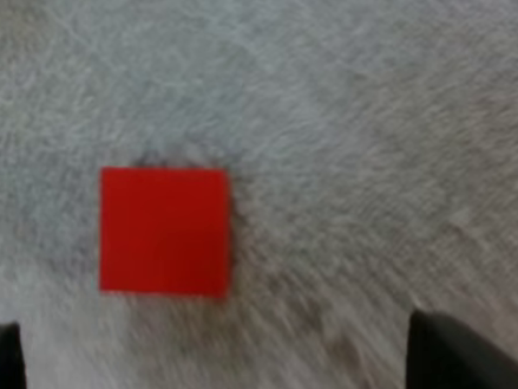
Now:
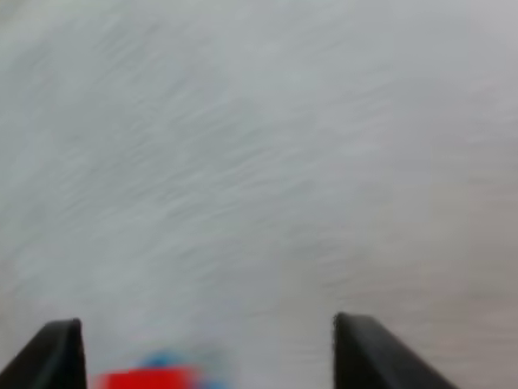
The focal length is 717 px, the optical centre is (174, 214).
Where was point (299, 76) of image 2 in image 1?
out of view
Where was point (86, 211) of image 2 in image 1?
out of view
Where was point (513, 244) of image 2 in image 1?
out of view
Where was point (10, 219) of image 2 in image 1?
out of view
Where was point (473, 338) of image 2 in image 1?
out of view
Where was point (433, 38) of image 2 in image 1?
out of view
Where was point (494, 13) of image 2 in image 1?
out of view
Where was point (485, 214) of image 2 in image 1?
out of view
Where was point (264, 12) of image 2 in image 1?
out of view
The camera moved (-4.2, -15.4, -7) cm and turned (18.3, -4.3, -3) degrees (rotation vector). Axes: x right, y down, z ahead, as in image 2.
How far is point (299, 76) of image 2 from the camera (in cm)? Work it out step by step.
Match in image 1: out of view, so can't triangulate
Depth by eye ~ 41.7 cm
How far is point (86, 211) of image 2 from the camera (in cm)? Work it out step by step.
Match in image 1: out of view, so can't triangulate
Depth by eye ~ 41.9 cm
